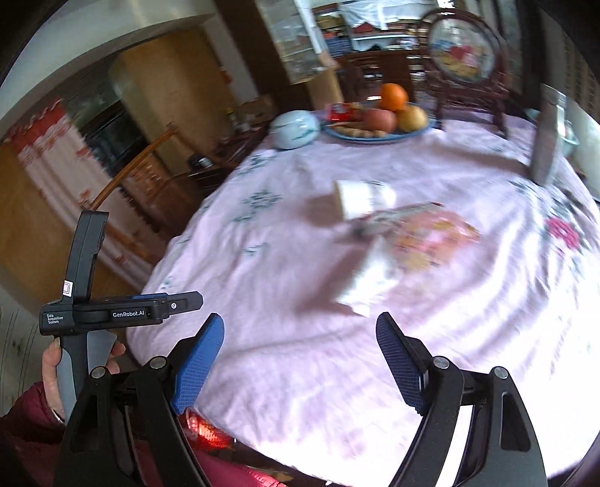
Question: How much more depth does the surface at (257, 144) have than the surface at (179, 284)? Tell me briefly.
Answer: Close to 152.7 cm.

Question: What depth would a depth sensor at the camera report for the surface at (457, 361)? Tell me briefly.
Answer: About 18.4 cm from the camera.

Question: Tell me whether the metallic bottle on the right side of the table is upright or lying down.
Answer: The metallic bottle is standing upright.

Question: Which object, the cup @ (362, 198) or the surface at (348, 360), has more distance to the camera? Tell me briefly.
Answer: The cup @ (362, 198) is the farther one.

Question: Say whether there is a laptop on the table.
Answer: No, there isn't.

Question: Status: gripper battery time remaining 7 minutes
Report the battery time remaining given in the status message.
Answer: The gripper battery has 7 minutes remaining.

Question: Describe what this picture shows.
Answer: A table with a pale floral cloth holds a plate of fruit, a white cup lying on its side, a plastic bag and a metallic bottle, with black gripper jaws in the foreground and another hand-held gripper at the left.

